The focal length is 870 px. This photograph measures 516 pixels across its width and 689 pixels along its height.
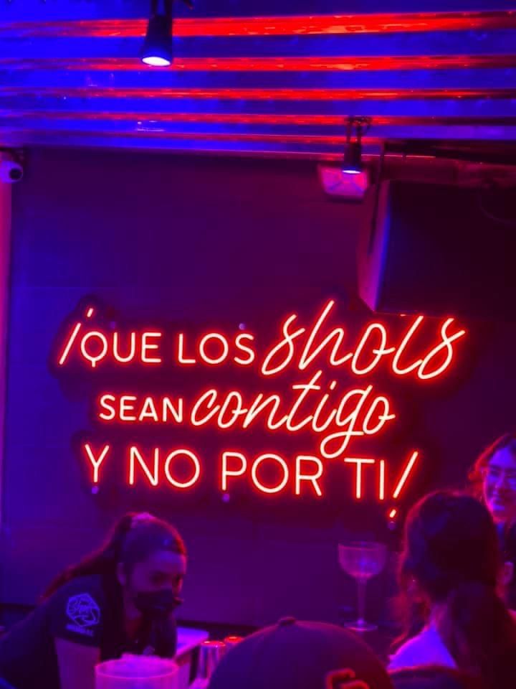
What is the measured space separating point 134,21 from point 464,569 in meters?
2.31

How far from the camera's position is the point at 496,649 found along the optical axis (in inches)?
69.7

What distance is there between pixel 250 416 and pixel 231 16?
105 inches

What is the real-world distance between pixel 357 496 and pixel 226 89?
245 centimetres

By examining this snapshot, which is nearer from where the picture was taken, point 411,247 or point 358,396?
point 411,247

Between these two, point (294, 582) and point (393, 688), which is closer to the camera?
point (393, 688)

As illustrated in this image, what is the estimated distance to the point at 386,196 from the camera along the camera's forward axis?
414cm

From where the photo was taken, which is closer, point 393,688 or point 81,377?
point 393,688

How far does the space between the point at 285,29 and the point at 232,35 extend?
0.22 metres

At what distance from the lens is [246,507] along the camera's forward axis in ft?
17.1

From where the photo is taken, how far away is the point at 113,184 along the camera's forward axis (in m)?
5.55

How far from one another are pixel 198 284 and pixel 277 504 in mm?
1424

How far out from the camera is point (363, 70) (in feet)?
11.9

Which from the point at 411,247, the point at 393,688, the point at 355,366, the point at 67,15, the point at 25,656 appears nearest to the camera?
the point at 393,688

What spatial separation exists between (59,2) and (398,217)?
179cm

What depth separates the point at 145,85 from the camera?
3920 mm

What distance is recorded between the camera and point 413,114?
3895 millimetres

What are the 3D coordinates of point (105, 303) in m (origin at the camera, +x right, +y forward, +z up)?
(-0.95, 5.45, 0.26)

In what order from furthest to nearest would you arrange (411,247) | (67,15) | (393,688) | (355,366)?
(355,366) → (411,247) → (67,15) → (393,688)

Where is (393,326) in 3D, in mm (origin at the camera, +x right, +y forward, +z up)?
(790, 5082, 103)

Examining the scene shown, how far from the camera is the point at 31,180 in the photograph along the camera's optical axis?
5664 mm

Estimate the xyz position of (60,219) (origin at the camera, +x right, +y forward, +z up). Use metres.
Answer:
(-1.27, 5.61, 0.81)

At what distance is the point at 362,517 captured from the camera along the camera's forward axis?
16.7ft
